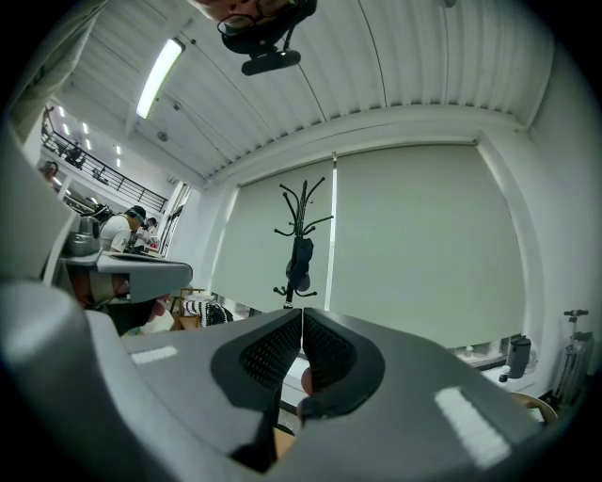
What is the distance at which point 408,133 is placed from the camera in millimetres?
1046

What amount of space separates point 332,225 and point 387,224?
470mm

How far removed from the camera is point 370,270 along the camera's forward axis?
3.297 feet

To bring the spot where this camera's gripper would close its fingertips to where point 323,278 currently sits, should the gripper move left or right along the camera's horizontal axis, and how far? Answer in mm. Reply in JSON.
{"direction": "right", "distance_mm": 177}

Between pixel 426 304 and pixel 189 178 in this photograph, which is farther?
pixel 189 178

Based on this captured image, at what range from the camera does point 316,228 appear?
1345 millimetres

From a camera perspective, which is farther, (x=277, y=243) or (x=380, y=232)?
(x=277, y=243)

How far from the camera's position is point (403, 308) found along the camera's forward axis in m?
0.807

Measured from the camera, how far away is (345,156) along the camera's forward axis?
1.467 metres

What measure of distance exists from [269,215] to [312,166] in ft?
2.681

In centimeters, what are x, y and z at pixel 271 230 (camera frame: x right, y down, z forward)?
(-36.4, -8.9, 160.9)

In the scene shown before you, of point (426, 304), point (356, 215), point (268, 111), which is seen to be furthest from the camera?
point (268, 111)

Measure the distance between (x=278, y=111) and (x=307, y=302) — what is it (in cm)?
206.6

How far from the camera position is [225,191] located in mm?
2156

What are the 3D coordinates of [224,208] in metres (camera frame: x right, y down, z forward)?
(-1.292, -0.483, 2.132)

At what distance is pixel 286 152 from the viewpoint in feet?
5.593

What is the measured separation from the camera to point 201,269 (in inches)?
68.88

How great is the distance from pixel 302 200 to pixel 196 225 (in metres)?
2.482

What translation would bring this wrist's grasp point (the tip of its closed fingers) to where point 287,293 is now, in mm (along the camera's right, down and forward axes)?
(-73, 232, 591)

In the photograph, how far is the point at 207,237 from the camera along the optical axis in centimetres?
193.4

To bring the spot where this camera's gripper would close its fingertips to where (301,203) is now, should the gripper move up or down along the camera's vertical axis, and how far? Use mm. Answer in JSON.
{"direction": "up", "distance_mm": 263}

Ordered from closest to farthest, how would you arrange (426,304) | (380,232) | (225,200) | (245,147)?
(426,304), (380,232), (245,147), (225,200)

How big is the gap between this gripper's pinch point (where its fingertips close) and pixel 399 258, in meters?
1.101

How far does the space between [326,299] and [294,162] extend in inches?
64.67

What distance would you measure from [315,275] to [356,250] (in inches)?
15.95

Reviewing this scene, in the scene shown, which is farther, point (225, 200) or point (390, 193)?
point (225, 200)

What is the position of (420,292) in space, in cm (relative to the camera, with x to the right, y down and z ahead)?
(82.4, 38.0, 78.2)
